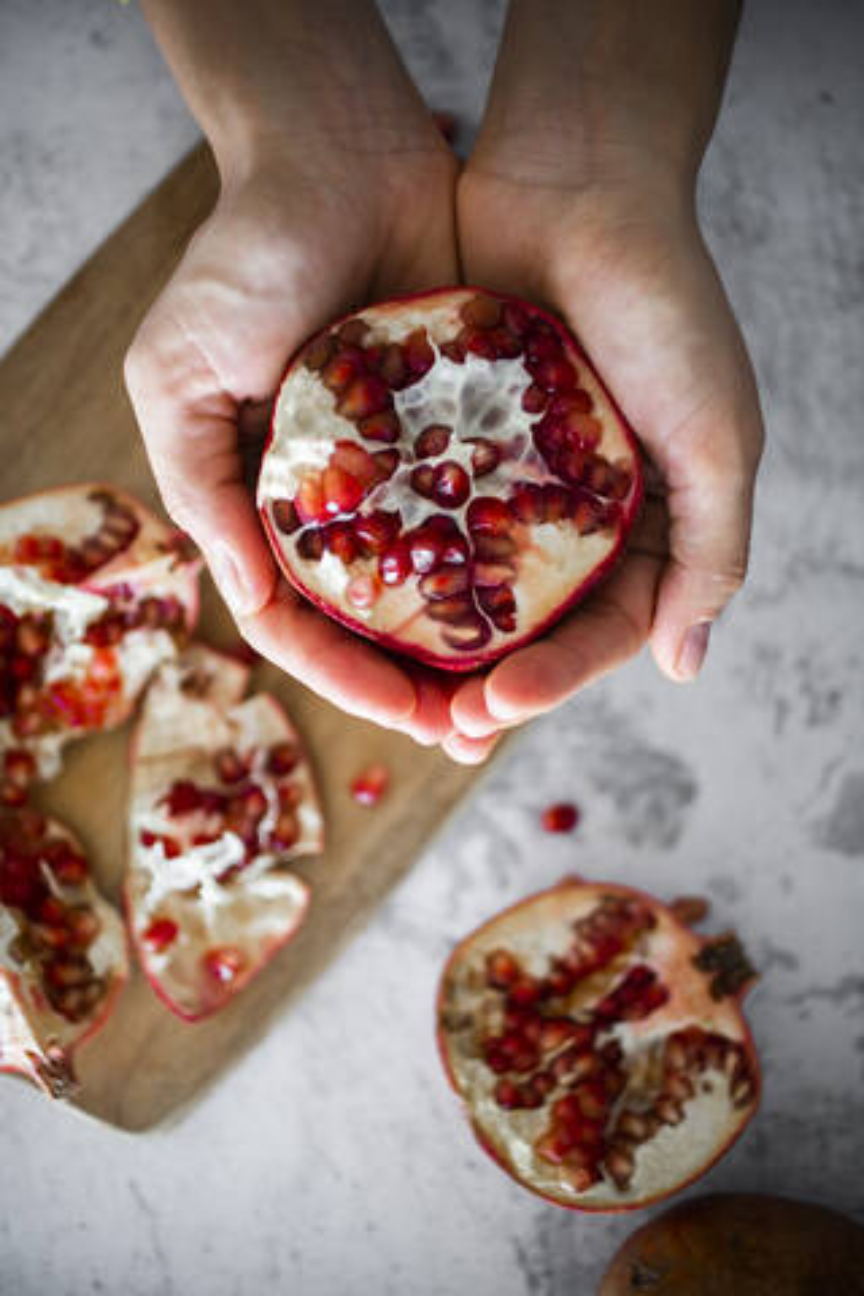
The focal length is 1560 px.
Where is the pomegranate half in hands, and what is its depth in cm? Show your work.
Pixel: (446, 473)
Endpoints: (274, 422), (627, 530)
Apparent span = √((627 - 274)² + (530 - 422)²) = 369 px
Actual span ≈ 8.3 cm
Distance from the camera = focal length · actual span / apparent span = 1560 · 8.3 / 369 = 35.1 cm
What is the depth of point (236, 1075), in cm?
45.3
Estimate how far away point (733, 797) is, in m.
0.460
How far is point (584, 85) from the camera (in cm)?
39.1
